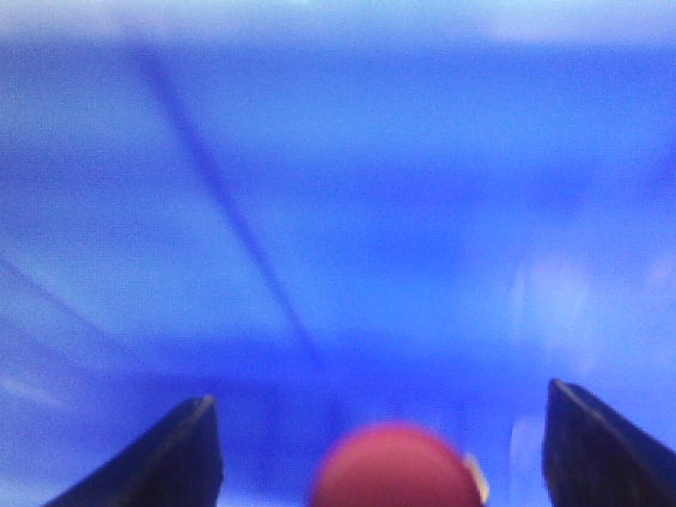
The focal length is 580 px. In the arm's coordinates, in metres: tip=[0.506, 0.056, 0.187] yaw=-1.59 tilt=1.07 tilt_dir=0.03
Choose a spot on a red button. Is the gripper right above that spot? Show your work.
Red button: at (397, 500)
Spot straight below the gripper: (389, 467)
Error right in the picture ≈ 0.002 m
Error up in the picture ≈ -0.007 m
Picture right, in the arm's axes = (cos(yaw), sin(yaw)) = (cos(-1.59), sin(-1.59)) = (-0.019, -1.000)
Picture up, in the arm's axes = (-sin(yaw), cos(yaw)) = (1.000, -0.019)
Move = error right × picture right + error up × picture up = 0.002 × (-0.019, -1.000) + (-0.007) × (1.000, -0.019) = (-0.007, -0.002) m
Goal = tip + move = (0.506, 0.056) + (-0.007, -0.002) = (0.499, 0.054) m
Length of the move = √((-0.007)² + (-0.002)²) = 0.007 m
Lined up (within 0.02 m)? 0.007 < 0.02, so yes
